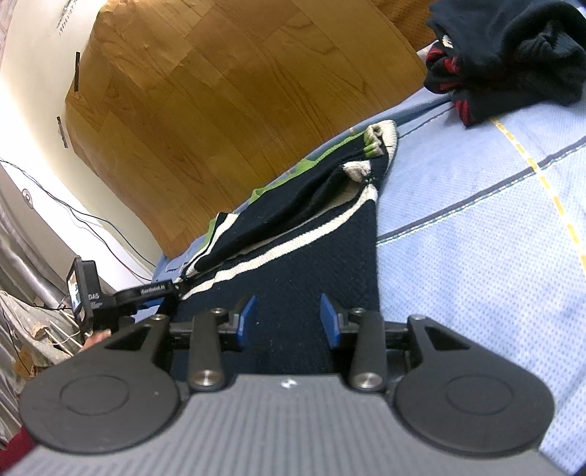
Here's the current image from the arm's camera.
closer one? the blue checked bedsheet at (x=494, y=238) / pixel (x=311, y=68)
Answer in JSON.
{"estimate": "blue checked bedsheet at (x=494, y=238)"}
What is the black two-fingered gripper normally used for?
It is used to grasp and pick up objects.
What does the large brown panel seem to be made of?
Wood
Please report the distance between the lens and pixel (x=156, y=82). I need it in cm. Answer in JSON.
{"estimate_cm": 43.0}
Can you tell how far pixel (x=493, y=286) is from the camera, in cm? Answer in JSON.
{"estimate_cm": 10.1}
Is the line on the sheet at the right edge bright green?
No, it's yellow.
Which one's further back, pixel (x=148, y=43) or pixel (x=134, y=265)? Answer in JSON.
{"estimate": "pixel (x=134, y=265)"}
